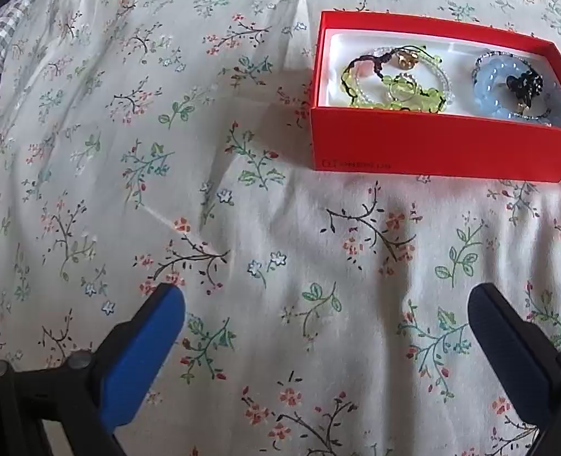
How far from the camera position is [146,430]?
15.4cm

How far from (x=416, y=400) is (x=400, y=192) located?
118 millimetres

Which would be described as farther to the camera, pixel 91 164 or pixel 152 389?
pixel 91 164

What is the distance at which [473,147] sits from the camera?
0.161m

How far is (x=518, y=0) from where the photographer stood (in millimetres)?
240

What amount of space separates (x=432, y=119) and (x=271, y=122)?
0.108 m

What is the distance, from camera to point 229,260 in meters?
0.188

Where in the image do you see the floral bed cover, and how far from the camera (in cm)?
(227, 203), 19.8 cm

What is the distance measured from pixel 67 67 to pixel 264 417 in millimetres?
424

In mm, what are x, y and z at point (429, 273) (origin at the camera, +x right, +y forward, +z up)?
(81, 173, -26)

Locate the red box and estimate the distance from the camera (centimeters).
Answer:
(448, 154), 17.1 centimeters

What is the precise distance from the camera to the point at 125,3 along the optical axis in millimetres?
333

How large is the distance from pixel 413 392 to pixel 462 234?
0.094 meters

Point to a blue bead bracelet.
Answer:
(497, 88)

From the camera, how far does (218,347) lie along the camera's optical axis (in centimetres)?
17.2

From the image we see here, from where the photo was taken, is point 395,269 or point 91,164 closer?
point 395,269

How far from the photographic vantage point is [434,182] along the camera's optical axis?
0.189m

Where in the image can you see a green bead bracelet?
(392, 88)

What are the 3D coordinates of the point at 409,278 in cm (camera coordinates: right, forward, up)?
(6.9, 17.3, -2.8)

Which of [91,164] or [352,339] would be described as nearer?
[352,339]

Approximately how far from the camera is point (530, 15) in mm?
230
